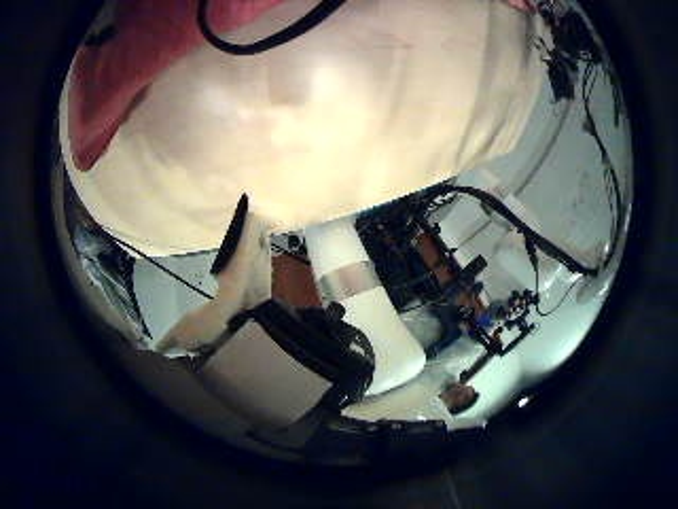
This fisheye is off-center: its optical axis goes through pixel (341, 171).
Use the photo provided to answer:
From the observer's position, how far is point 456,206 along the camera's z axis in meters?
1.319

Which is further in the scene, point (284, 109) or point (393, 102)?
point (393, 102)

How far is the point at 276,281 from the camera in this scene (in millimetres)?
1088

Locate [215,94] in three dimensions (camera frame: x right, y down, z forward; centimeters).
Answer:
(-8.5, -5.2, 8.3)

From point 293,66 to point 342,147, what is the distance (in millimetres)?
87

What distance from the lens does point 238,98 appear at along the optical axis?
9.3 centimetres

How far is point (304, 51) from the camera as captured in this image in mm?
90

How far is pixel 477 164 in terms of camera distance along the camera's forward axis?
35.8 cm

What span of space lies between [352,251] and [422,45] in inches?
10.68

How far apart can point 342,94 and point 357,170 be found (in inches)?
3.72

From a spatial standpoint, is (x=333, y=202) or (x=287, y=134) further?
(x=333, y=202)

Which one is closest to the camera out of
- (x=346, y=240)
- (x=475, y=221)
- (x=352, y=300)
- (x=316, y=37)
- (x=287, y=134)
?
(x=316, y=37)

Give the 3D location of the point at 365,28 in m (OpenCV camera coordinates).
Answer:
(0.018, -0.105, 0.092)

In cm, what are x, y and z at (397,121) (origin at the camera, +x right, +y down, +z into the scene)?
(6.0, -5.4, 16.4)

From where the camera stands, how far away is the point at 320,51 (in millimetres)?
95

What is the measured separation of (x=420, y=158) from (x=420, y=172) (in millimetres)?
40

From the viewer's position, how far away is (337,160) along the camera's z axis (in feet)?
0.556

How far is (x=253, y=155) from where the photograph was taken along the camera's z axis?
12.6 centimetres

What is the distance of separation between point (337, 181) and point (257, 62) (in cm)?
14.5

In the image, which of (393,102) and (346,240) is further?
(346,240)

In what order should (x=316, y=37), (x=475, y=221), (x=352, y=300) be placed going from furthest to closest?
(x=475, y=221)
(x=352, y=300)
(x=316, y=37)

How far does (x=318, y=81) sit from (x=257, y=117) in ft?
0.174

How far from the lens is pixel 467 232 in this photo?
3.971 feet
